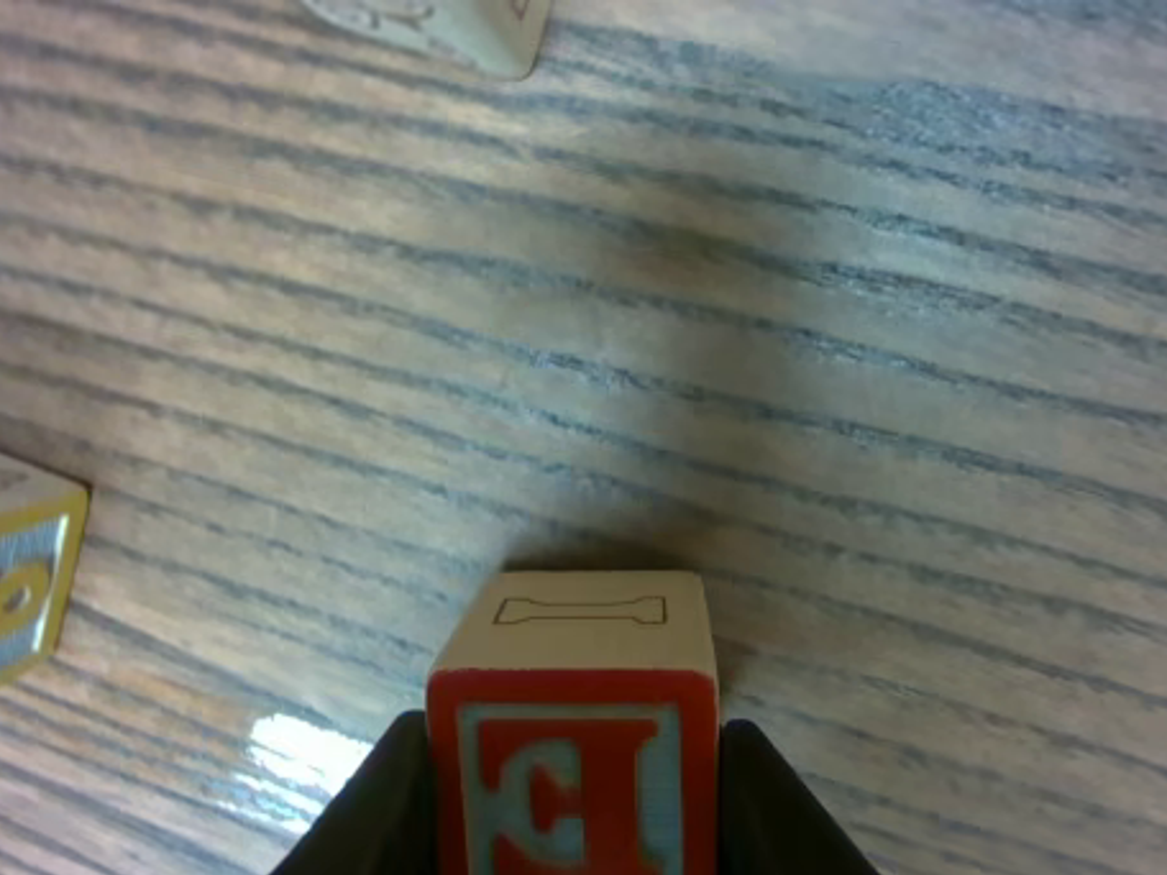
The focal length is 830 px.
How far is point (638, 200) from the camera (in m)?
0.106
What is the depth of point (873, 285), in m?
0.105
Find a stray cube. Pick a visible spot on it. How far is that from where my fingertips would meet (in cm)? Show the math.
Where the fingertips would meet: at (602, 762), depth ≈ 9.5 cm
Stray cube: at (574, 689), depth ≈ 8.1 cm
Forward = object depth − fingertip depth = 8.1 − 9.5 = -1.4 cm
Right of the fingertips ≈ -0.3 cm
Down from the fingertips ≈ -1.2 cm
Distance = √(forward² + right² + down²) = √((-1.4)² + (-0.3)² + (-1.2)²) = 1.9 cm
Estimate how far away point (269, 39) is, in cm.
10.8
